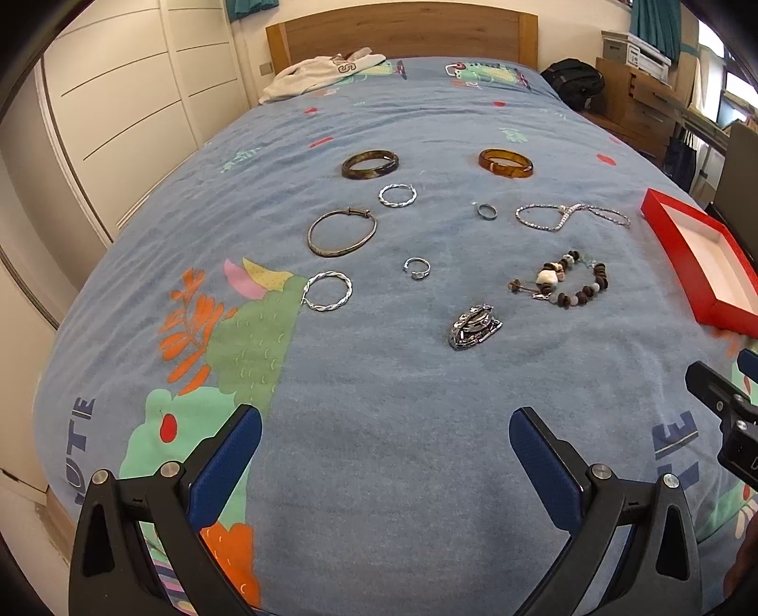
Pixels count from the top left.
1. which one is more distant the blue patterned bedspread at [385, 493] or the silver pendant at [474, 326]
silver pendant
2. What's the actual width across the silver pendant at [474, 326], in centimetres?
2.4
